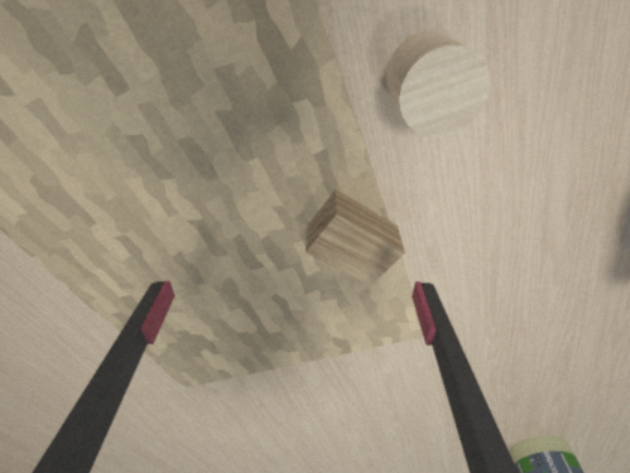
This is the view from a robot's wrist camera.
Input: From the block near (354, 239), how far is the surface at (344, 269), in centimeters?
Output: Best guess: 2.3 centimeters.
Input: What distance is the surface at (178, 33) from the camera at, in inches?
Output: 6.1 inches or so.
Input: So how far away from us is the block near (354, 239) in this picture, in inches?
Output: 7.5 inches from the camera.
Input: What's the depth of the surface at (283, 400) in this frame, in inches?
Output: Approximately 13.9 inches.
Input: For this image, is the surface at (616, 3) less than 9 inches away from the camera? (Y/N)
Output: Y
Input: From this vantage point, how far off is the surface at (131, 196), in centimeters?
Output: Somewhere near 20.8 centimeters.
